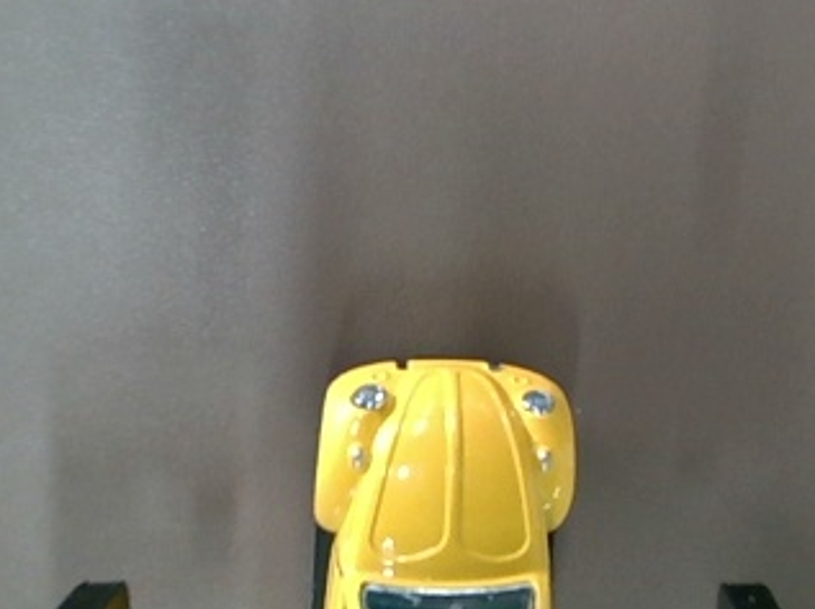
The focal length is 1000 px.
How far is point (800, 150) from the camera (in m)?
0.205
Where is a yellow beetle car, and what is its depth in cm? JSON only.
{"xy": [448, 458], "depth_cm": 17.5}
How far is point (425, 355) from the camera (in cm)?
19.8
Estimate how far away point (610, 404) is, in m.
0.205
